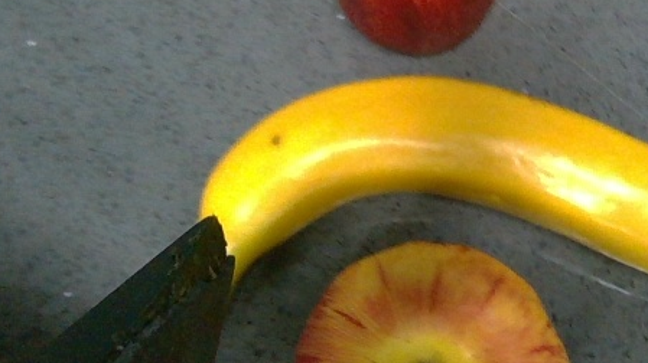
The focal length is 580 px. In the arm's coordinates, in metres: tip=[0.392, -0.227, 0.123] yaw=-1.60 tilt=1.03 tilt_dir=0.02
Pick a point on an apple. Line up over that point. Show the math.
Apple: at (429, 342)
Going straight down, the gripper lands at: (449, 277)
Gap right in the picture ≈ -0.005 m
Gap up in the picture ≈ -0.015 m
Picture right, in the arm's axes = (cos(yaw), sin(yaw)) = (cos(-1.60), sin(-1.60)) = (-0.029, -1.000)
Picture up, in the arm's axes = (-sin(yaw), cos(yaw)) = (1.000, -0.029)
Move = gap right × picture right + gap up × picture up = -0.005 × (-0.029, -1.000) + (-0.015) × (1.000, -0.029) = (-0.015, 0.005) m
Goal = tip + move = (0.392, -0.227) + (-0.015, 0.005) = (0.377, -0.222) m
Distance to move = √((-0.015)² + 0.005²) = 0.016 m
Lined up before moving (within 0.02 m)? 0.016 < 0.02, so yes
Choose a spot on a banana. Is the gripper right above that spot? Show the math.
Banana: at (497, 147)
Going straight down, the gripper lands at: (449, 277)
Gap right in the picture ≈ 0.017 m
Gap up in the picture ≈ 0.045 m
Picture right, in the arm's axes = (cos(yaw), sin(yaw)) = (cos(-1.60), sin(-1.60)) = (-0.029, -1.000)
Picture up, in the arm's axes = (-sin(yaw), cos(yaw)) = (1.000, -0.029)
Move = gap right × picture right + gap up × picture up = 0.017 × (-0.029, -1.000) + 0.045 × (1.000, -0.029) = (0.045, -0.018) m
Goal = tip + move = (0.392, -0.227) + (0.045, -0.018) = (0.437, -0.245) m
Distance to move = √(0.045² + (-0.018)²) = 0.048 m
Lined up (within 0.02 m)? 0.048 ≥ 0.02, so no
